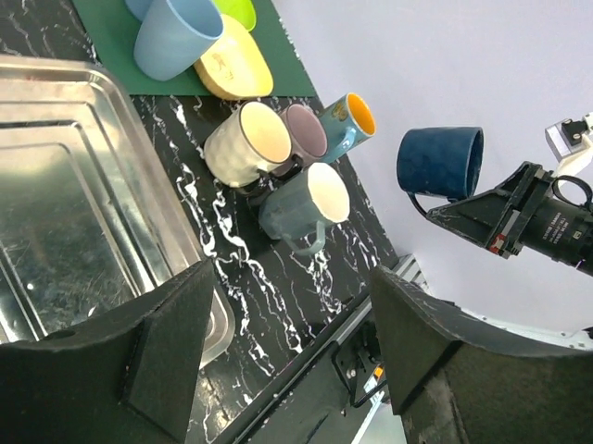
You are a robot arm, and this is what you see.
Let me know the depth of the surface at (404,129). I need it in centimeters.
about 75.8 cm
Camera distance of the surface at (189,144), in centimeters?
about 47.0 cm
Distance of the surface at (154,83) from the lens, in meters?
about 0.459 m
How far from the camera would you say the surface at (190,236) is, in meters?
about 0.413 m
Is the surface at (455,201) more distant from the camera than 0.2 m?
yes
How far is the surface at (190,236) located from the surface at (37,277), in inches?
about 6.0 in
